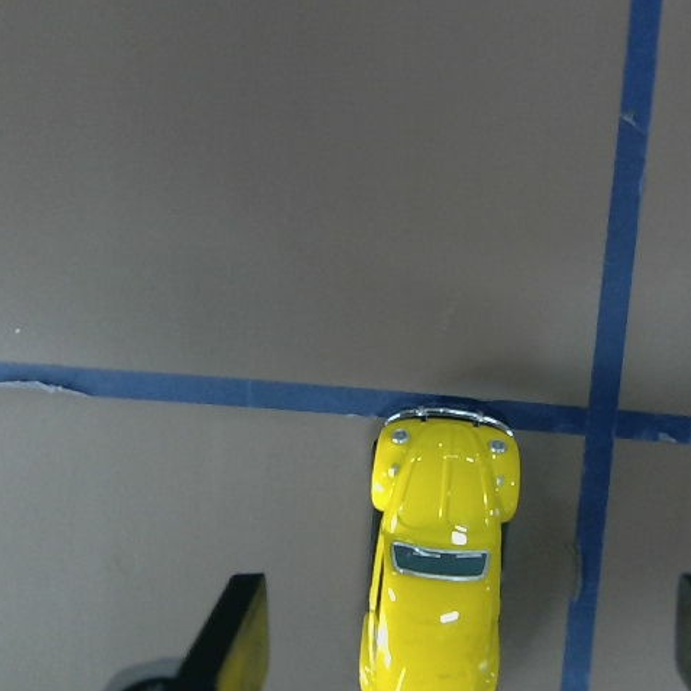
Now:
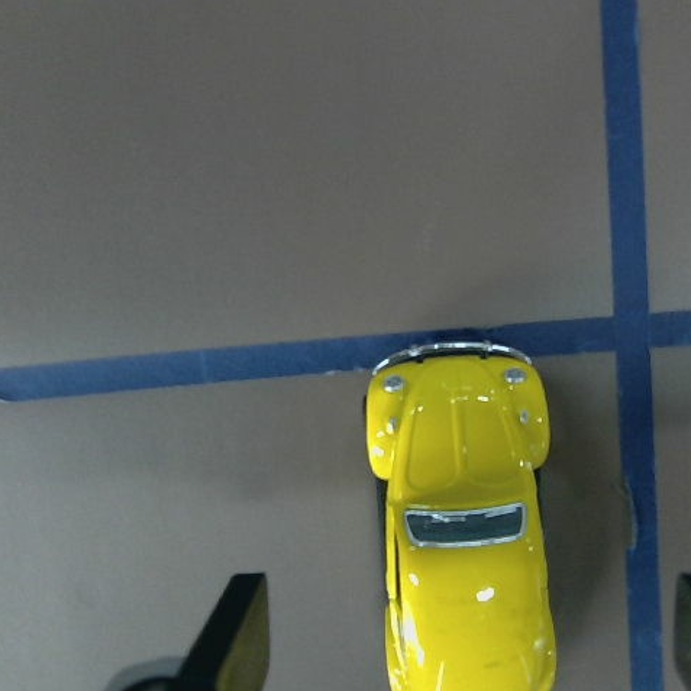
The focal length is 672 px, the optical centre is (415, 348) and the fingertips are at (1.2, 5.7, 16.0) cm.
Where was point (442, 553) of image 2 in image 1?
[417, 581]
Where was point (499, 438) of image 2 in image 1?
[477, 493]
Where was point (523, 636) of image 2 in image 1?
[471, 657]
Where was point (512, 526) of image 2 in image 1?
[476, 568]
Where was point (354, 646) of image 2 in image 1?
[334, 642]
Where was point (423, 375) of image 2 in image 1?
[425, 433]
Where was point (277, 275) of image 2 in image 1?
[320, 331]
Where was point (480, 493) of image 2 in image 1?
[455, 537]
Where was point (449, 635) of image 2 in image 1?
[413, 646]
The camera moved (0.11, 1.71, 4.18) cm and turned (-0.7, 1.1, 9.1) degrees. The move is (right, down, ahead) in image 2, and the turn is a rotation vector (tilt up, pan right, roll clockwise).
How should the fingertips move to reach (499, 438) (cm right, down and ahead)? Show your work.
Same point in image 1: (477, 493)
Lens distortion: small
Corrected for the turn = (477, 493) rotated by (0.7, -1.1, -9.1) degrees = (485, 474)
Shift in y = 474 − 438 = 36 px
Pixels from centre = 474 − 348 = 126 px
Depth = (focal length × move down − pixels from centre × move ahead) / shift = (672 × 1.71 − 126 × 4.18) / 36 = (1149.12 − 526.68) / 36 = 622.44 / 36 = 17.3 cm
Right of the camera = (x − centre x) × depth / focal length = (499 − 415) × 17.3 / 672 = 2.2 cm
Down from the camera = (y − centre y) × depth / focal length = (438 − 348) × 17.3 / 672 = 2.3 cm
Offset = (right, down, depth) − fingertips = (2.2, 2.3, 17.3) − (1.2, 5.7, 16.0) = (1.0, -3.4, 1.3) cm
Is that point where the fingertips would close? no
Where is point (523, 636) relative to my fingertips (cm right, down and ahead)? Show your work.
Same point in image 1: (471, 657)
Lens distortion: small
Corrected for the turn = (471, 657) rotated by (0.7, -1.1, -9.1) degrees = (505, 635)
Shift in x = 505 − 523 = -18 px
Pixels from centre = 505 − 415 = 90 px
Depth = (focal length × move right − pixels from centre × move ahead) / shift = (672 × 0.11 − 90 × 4.18) / (-18) = (73.92 − 376.2) / (-18) = -302.28 / (-18) = 16.8 cm
Right of the camera = (x − centre x) × depth / focal length = (523 − 415) × 16.8 / 672 = 2.7 cm
Down from the camera = (y − centre y) × depth / focal length = (636 − 348) × 16.8 / 672 = 7.2 cm
Offset = (right, down, depth) − fingertips = (2.7, 7.2, 16.8) − (1.2, 5.7, 16.0) = (1.5, 1.5, 0.8) cm
Is that point where the fingertips would close? maybe
